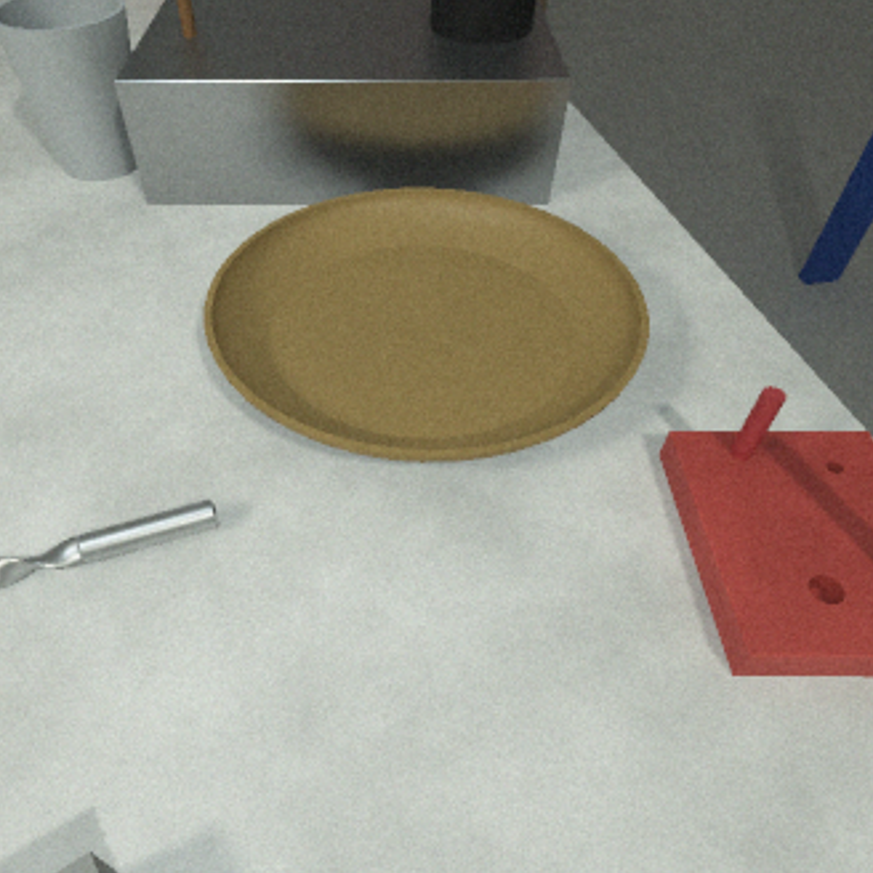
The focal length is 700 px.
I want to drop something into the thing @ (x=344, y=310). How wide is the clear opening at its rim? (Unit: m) 0.170 m.
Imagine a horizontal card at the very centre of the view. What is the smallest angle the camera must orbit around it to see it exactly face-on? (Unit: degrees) 45 degrees.
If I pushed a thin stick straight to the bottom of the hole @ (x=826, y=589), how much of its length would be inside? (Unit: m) 0.007 m.
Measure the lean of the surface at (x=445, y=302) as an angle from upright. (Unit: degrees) 90 degrees.
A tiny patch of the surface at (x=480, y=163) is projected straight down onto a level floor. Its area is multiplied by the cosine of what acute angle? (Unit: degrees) 90 degrees.
